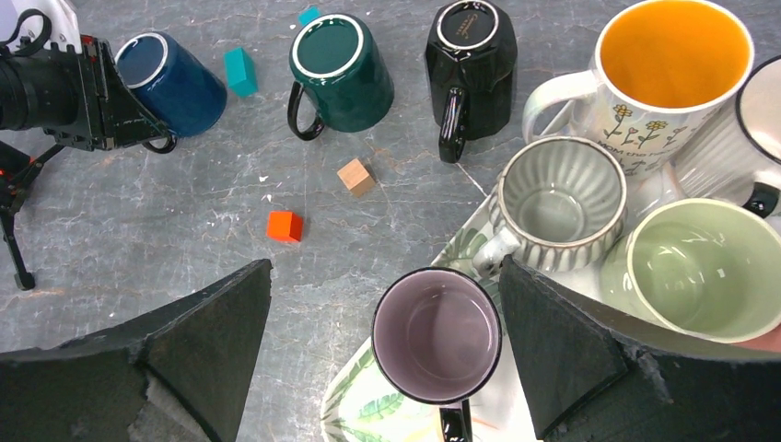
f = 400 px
Question: Which side of the wooden block at x=354, y=174 are the gripper jaws on in the image, right or left?
Answer: right

Question: If the gripper wants to line up with the green mug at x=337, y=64, which way should it move laterally?
Answer: left

Question: Picture-wise, does getting the green mug to the wooden block at x=354, y=174 require moving it down or up?
Answer: down

